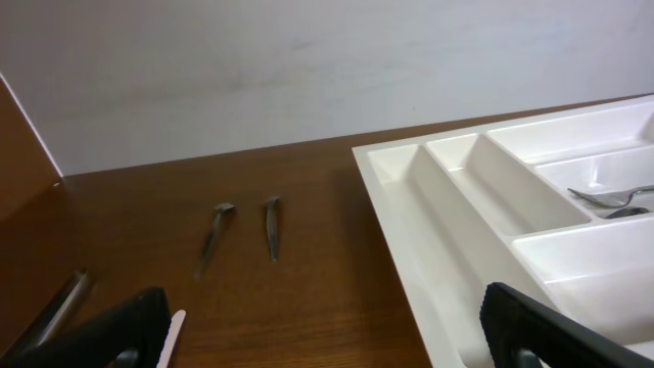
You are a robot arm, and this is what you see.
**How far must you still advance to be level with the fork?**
Approximately 24.4 cm.

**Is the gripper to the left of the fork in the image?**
yes

